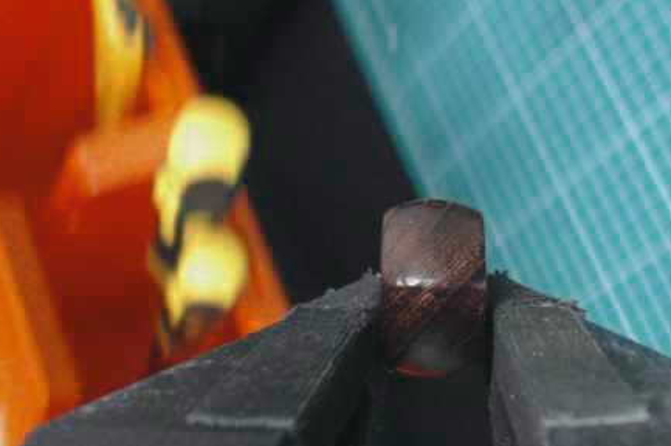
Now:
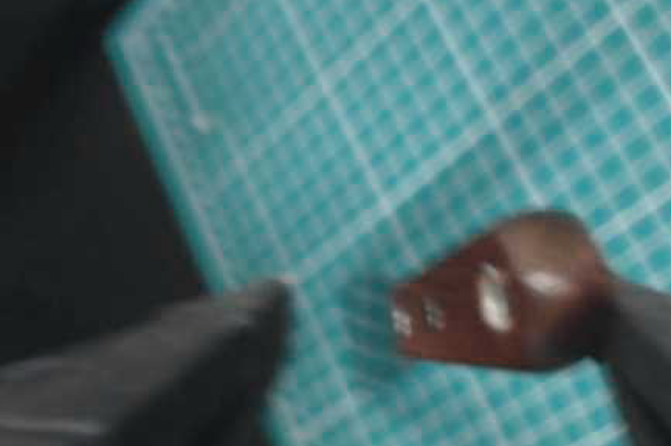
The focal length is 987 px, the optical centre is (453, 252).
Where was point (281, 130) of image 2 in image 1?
[446, 44]
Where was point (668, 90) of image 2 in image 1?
out of view
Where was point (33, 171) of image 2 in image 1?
[276, 74]
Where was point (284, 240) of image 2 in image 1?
[452, 126]
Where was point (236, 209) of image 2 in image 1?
[417, 100]
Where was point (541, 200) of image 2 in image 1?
[614, 90]
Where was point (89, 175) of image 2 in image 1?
[315, 77]
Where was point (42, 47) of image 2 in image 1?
out of view
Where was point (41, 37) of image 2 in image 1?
out of view
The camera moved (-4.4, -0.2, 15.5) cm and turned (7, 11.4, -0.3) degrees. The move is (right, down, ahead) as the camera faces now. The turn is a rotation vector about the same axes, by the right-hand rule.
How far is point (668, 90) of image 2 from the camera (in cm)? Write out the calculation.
Same point in image 1: out of view, so can't triangulate
Estimated depth: about 27.7 cm
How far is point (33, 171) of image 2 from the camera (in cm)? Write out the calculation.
Same point in image 1: (276, 74)
Lens distortion: small
With the camera's turn undone = (276, 74) rotated by (-7, -11.4, 0.3) degrees = (68, 189)
Shift in x = 68 - 33 = 35 px
Pixels from centre = 68 - 453 = -385 px
Depth = (focal length * move right - pixels from centre * move ahead) / shift = (987 * (-4.4) - (-385) * 15.5) / 35 = (-4342.8 - (-5967.5)) / 35 = 1624.7 / 35 = 46.4 cm
